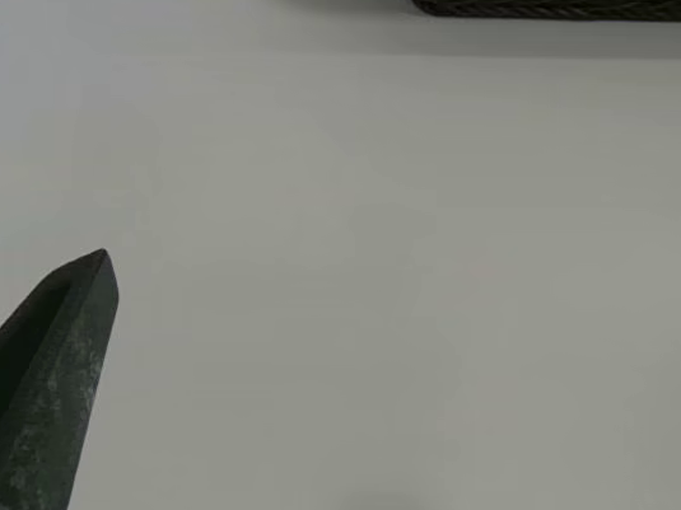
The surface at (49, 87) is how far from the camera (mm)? 407
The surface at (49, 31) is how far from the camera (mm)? 462
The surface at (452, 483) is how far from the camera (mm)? 217
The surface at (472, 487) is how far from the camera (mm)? 216
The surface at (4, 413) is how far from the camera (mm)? 85
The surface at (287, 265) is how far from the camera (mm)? 293
